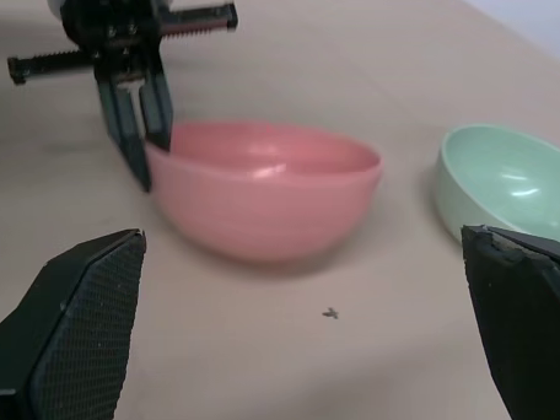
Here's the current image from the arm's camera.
further back: the surface at <150, 0> or the surface at <62, 312>: surface at <150, 0>
the surface at <236, 263>/the surface at <377, 89> farther from lens: surface at <377, 89>
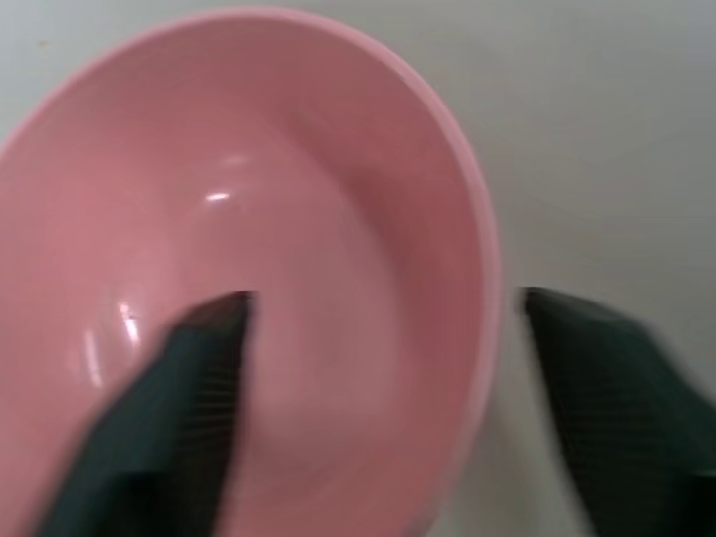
further back: the surface at <689, 401> or the surface at <226, 215>: surface at <226, 215>
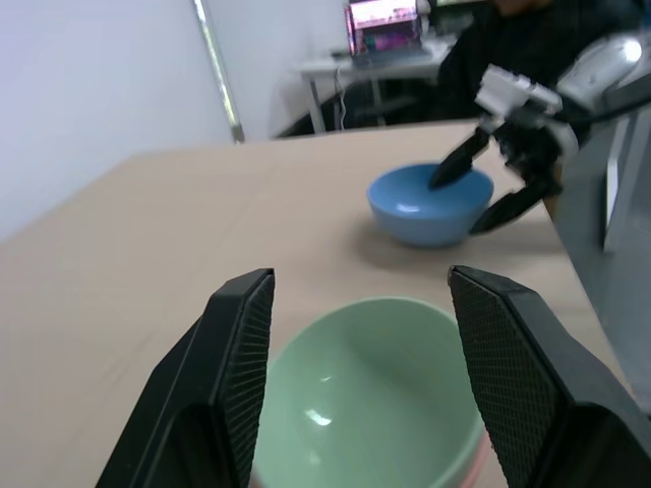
further back: the surface at <526, 299> or the surface at <373, 325>: surface at <373, 325>
